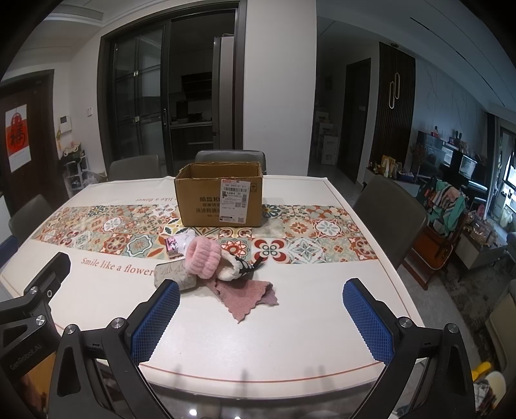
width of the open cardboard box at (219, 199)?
Side to side, the width of the open cardboard box at (219, 199) is about 0.235 m.

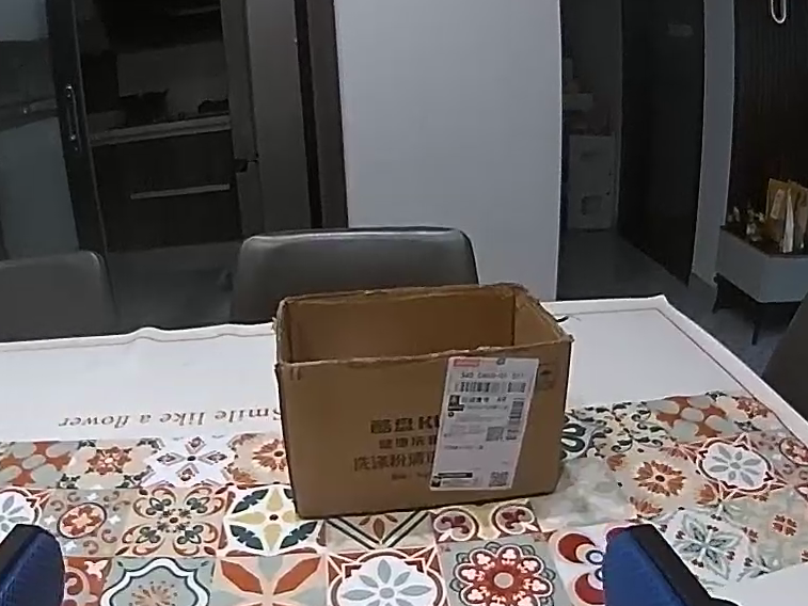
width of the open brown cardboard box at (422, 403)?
Side to side, the width of the open brown cardboard box at (422, 403) is about 0.234 m.

